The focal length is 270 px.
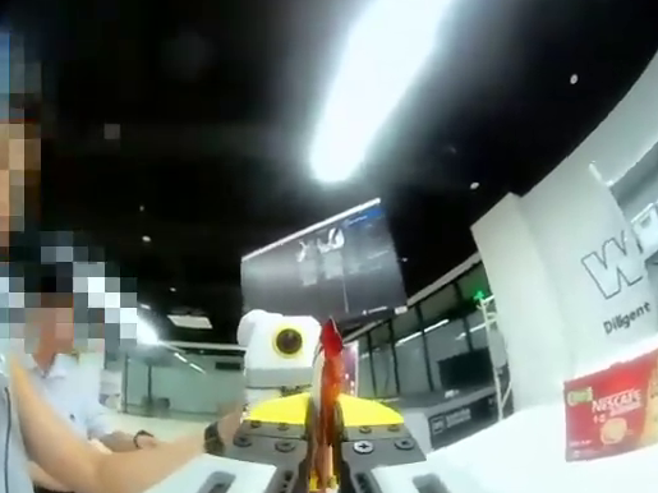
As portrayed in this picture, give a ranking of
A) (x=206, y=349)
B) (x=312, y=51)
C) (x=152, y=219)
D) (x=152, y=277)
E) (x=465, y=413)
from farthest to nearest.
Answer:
(x=206, y=349), (x=152, y=277), (x=152, y=219), (x=465, y=413), (x=312, y=51)

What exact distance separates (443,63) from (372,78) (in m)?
0.612

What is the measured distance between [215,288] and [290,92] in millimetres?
2923

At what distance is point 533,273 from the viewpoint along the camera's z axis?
199.0cm

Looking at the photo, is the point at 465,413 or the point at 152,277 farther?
the point at 152,277

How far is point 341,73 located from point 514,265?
2.273 metres

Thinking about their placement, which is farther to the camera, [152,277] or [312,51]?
[152,277]

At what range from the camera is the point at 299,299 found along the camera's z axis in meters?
0.825

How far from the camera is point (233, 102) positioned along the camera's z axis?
1669 mm

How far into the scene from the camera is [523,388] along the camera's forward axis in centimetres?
176.1

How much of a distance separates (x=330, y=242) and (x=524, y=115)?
2230 millimetres

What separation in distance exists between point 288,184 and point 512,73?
216.9 centimetres

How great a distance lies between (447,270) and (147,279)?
14.548ft

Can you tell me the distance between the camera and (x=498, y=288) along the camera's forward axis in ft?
7.665

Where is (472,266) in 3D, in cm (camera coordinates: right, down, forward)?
(203.5, 24.9, 345.7)

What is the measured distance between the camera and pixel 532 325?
1884 mm

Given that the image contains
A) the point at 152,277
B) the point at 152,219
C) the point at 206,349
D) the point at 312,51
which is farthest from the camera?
the point at 206,349

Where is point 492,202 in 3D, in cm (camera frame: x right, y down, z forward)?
(179.4, -51.8, 256.0)

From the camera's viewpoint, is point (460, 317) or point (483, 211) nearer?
point (483, 211)

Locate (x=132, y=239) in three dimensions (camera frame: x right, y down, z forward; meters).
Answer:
(-2.361, -0.136, 2.629)

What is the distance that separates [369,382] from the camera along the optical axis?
5.021 meters

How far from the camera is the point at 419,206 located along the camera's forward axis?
2.617 meters

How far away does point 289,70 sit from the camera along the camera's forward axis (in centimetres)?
153.2
